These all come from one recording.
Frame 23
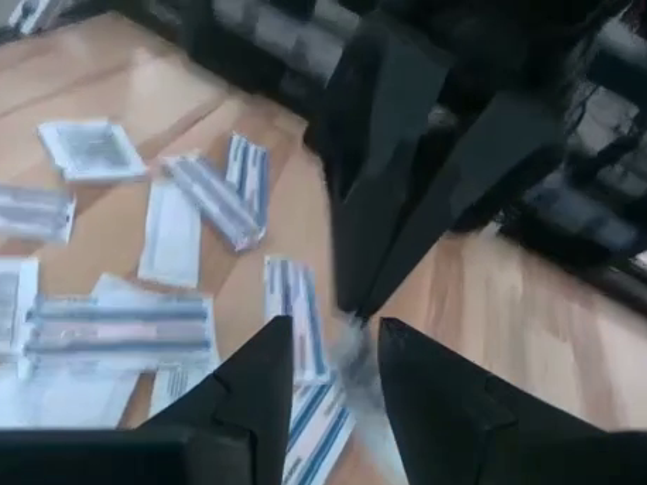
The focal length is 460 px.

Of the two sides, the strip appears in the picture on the left.
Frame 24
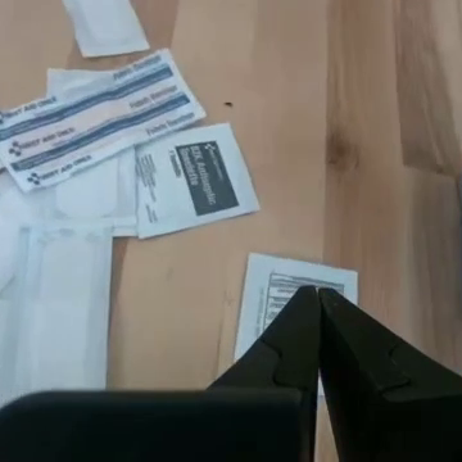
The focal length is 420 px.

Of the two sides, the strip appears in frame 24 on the left.
